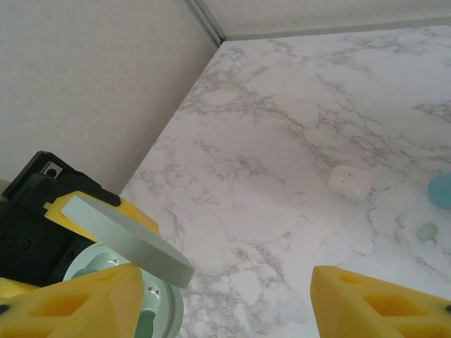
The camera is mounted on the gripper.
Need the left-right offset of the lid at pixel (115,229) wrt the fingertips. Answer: Left 4 centimetres
